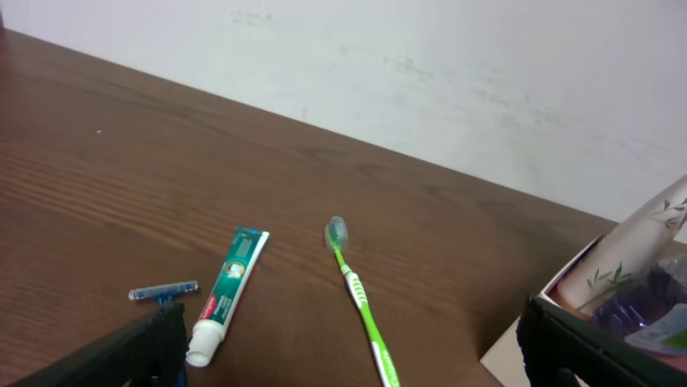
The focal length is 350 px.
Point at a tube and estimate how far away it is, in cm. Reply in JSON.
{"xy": [232, 270], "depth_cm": 28.1}
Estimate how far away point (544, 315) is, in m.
0.080
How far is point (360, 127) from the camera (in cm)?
61.2
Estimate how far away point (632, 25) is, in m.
0.500
